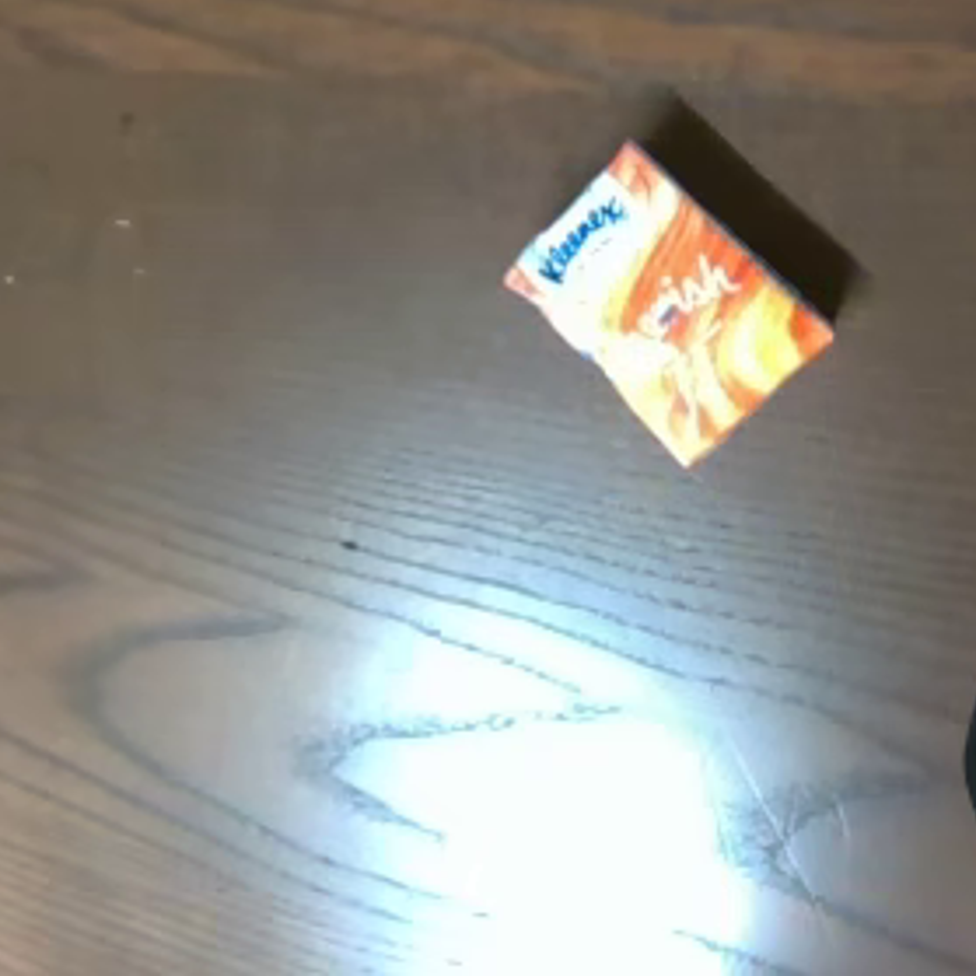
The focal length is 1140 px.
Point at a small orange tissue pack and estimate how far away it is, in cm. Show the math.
Location: (645, 281)
Edge pixels: (570, 208), (763, 401)
Size in the image = sqrt((763 - 570)^2 + (401 - 208)^2) = 273 px
Actual size: about 7.0 cm
Depth = focal length * actual size / size in the image = 1140 * 7.0 / 273 = 29.2 cm
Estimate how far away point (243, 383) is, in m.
0.380
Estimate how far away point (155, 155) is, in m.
0.386
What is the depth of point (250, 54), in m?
0.370
